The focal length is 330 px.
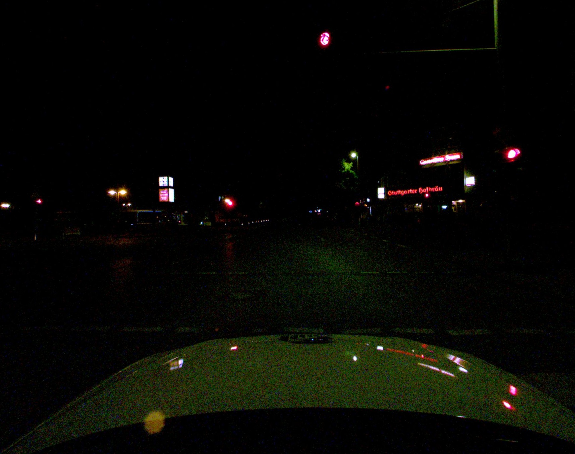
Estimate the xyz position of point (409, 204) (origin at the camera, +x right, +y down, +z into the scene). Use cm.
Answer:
(1609, -295, 4247)

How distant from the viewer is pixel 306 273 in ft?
27.1

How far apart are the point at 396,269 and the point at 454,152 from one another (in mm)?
29343

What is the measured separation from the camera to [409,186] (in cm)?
3724

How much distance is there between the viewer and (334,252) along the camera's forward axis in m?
12.5

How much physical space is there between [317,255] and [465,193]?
93.3ft

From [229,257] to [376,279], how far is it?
5.91 meters

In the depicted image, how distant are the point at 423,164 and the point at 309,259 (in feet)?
97.5

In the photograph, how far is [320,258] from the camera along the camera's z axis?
1093 cm

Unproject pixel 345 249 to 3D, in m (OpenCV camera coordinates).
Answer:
(2.40, 0.94, 13.48)

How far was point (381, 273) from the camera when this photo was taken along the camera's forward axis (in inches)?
317

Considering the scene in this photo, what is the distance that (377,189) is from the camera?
47.3 meters

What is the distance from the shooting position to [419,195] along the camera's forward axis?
36.0m

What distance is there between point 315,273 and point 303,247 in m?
6.68

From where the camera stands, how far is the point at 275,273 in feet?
27.5

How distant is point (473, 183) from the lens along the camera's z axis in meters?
31.4

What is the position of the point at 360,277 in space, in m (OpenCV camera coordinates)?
(1.72, 1.17, 7.71)
